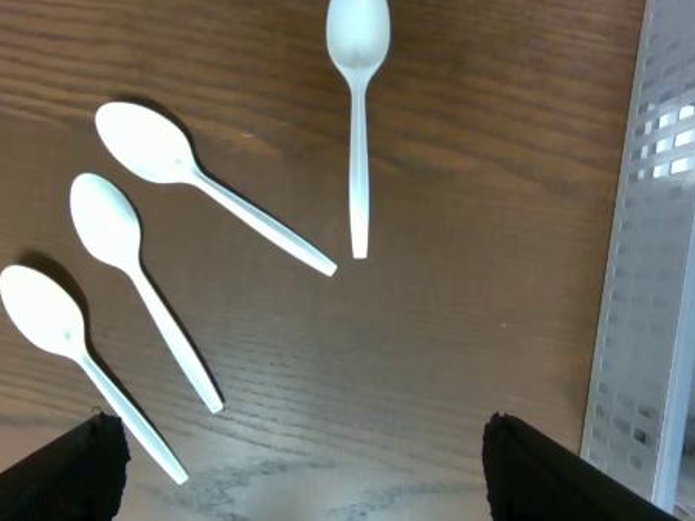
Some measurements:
Input: I'd like the distance from the camera to the spot at column 259, row 160. (in meters) A rough figure will do.
Output: 0.31
Input: I'd like the distance from the camera to the spot at column 73, row 492. (in meters) A rough figure will do.
Output: 0.08
Input: I'd like the distance from the camera to the spot at column 267, row 78. (in meters) A rough figure will do.
Output: 0.31
Input: I'd like the distance from the camera to the spot at column 442, row 135. (in meters) A rough figure will do.
Output: 0.31
Input: I'd like the distance from the camera to the spot at column 75, row 93. (in meters) A rough figure will do.
Output: 0.30
